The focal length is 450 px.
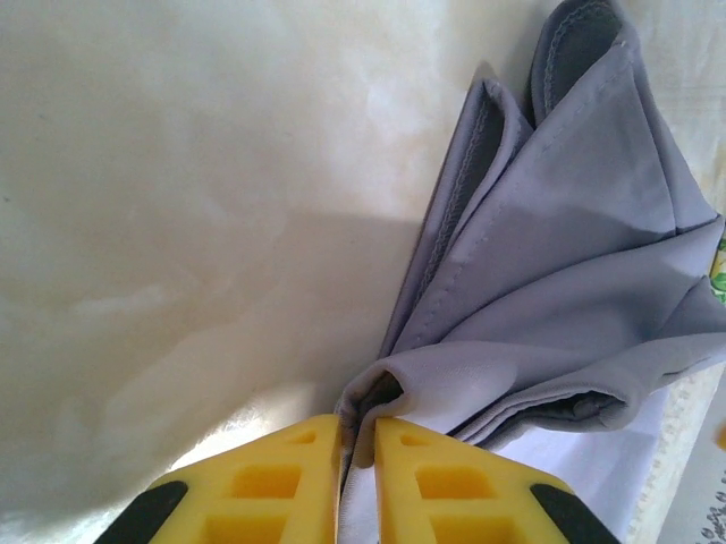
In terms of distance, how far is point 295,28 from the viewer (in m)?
0.08

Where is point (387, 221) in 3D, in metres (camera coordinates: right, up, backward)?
(0.008, 0.013, -0.108)

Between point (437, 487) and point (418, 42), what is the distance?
91 mm

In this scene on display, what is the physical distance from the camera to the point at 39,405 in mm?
70

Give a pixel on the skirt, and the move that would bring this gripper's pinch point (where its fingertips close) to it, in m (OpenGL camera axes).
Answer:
[567,261], offset (0.072, 0.039, -0.059)

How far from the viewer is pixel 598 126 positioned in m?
0.14

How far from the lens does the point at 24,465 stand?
71mm

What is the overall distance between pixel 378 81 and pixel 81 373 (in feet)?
0.26

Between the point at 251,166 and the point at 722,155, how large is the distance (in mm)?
341

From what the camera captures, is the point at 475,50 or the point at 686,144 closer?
the point at 475,50

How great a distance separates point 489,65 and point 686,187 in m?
0.12

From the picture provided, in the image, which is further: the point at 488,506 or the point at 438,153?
the point at 438,153

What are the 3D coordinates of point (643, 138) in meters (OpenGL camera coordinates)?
(0.100, 0.047, -0.152)

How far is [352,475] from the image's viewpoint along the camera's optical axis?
4.03 inches

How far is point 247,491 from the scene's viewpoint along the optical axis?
7.2 cm

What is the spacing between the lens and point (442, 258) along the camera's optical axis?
0.390 feet

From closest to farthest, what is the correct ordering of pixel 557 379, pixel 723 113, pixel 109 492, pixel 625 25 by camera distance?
1. pixel 109 492
2. pixel 557 379
3. pixel 625 25
4. pixel 723 113

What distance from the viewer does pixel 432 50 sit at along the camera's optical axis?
10.3 centimetres
